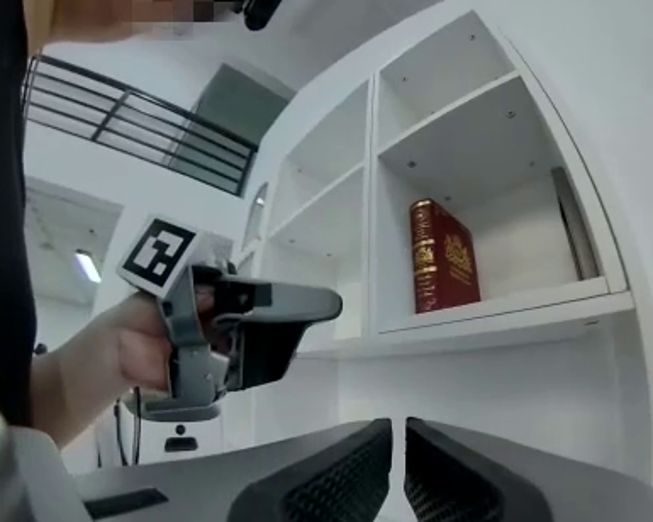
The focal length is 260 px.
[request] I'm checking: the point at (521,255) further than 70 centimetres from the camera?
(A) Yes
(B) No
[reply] (B)
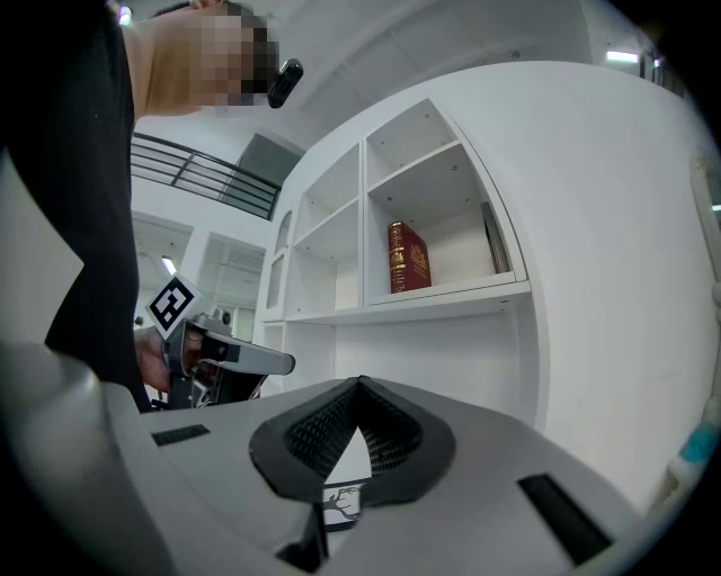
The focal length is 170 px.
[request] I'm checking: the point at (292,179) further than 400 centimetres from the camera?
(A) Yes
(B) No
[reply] (B)
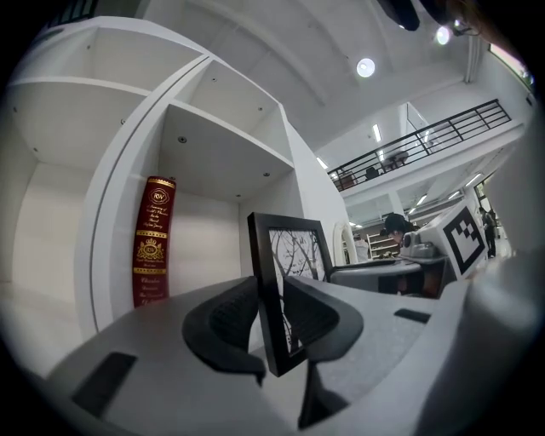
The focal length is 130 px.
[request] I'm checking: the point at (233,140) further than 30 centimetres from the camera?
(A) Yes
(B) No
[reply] (B)
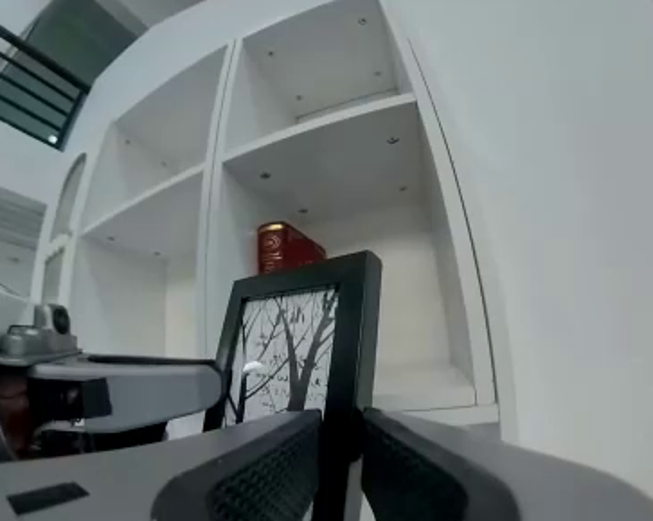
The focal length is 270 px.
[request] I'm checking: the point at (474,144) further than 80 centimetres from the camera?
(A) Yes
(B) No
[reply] (B)
